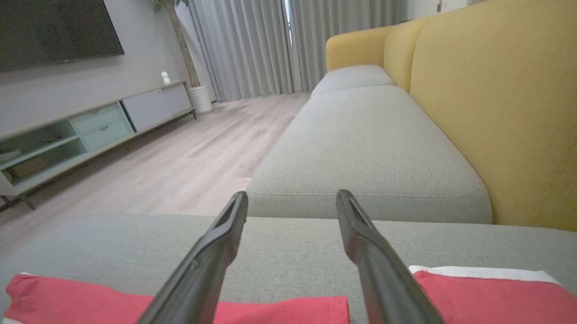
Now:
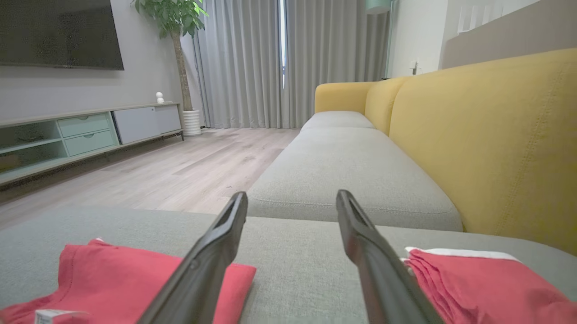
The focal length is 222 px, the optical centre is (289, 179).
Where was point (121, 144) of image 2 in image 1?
[136, 132]
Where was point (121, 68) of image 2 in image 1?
[122, 52]
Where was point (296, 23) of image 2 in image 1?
out of view
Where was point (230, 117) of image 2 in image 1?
[239, 87]
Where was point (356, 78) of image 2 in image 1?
[372, 23]
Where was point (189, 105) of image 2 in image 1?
[195, 80]
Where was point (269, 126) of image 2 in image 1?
[281, 91]
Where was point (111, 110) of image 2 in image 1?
[119, 100]
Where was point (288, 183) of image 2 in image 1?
[288, 171]
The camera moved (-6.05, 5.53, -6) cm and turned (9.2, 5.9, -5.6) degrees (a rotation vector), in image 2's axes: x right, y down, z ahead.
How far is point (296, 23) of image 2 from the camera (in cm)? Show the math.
In image 1: out of view, so can't triangulate
Depth by eye: about 312.9 cm
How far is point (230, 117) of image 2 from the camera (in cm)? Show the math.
In image 1: (239, 87)
Lens distortion: small
Corrected for the turn = (239, 87) rotated by (-9.2, -5.9, 5.6) degrees = (225, 119)
Disparity in x = 225 - 230 = -5 px, too small to triangulate
Depth by eye: about 381.3 cm
